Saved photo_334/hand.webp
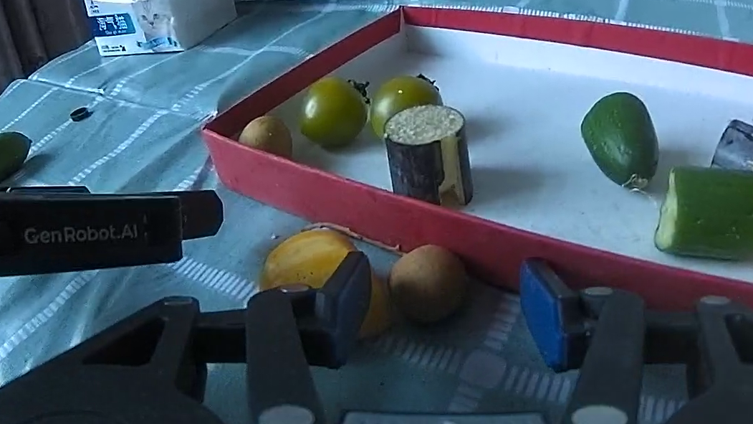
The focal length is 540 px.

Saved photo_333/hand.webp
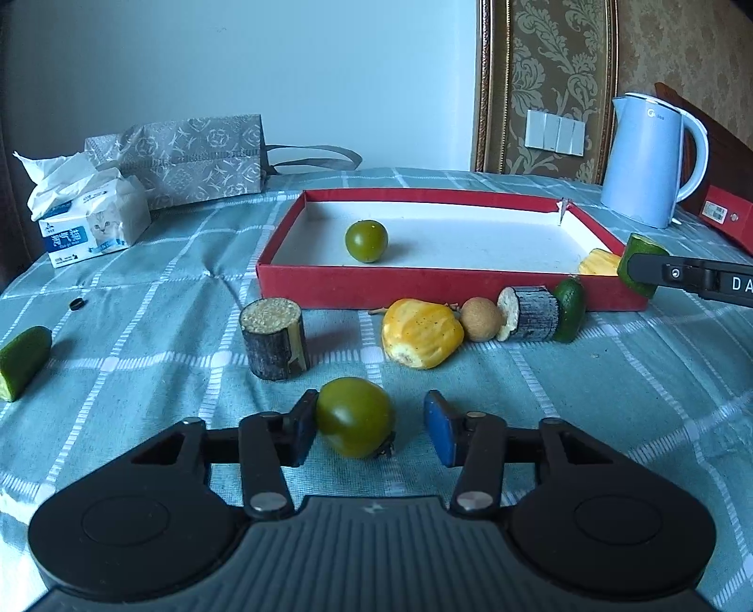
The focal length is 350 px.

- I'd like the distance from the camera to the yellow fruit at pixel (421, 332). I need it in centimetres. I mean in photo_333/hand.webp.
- 18.9 cm
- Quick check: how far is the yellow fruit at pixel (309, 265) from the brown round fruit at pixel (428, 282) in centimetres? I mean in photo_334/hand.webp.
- 4.0 cm
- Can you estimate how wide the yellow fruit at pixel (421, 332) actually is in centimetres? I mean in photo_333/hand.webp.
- 4.7 cm
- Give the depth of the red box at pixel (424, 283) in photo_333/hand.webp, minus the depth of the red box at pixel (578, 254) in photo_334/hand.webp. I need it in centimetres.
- 6.6 cm
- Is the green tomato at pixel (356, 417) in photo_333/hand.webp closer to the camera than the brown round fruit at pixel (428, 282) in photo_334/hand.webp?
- Yes
